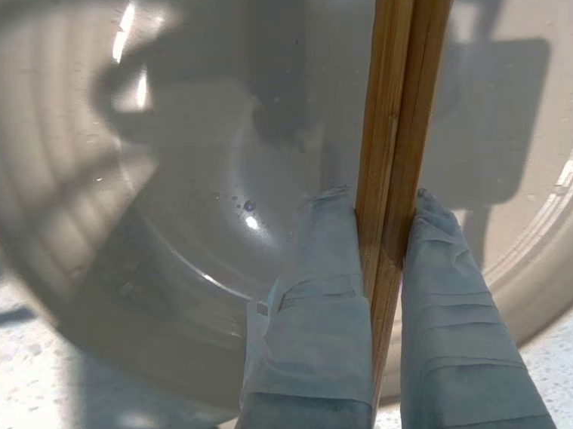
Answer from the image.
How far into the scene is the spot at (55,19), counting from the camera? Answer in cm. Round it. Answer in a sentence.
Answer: I'd say 12 cm.
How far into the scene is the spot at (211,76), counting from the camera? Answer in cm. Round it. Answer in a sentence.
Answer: I'd say 14 cm.
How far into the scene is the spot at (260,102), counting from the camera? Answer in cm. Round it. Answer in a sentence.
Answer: I'd say 14 cm.
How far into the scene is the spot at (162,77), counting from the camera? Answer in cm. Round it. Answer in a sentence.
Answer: I'd say 14 cm.
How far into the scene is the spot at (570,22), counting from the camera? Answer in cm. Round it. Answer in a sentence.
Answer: I'd say 14 cm.
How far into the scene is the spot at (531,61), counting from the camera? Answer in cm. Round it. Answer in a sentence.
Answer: I'd say 14 cm.
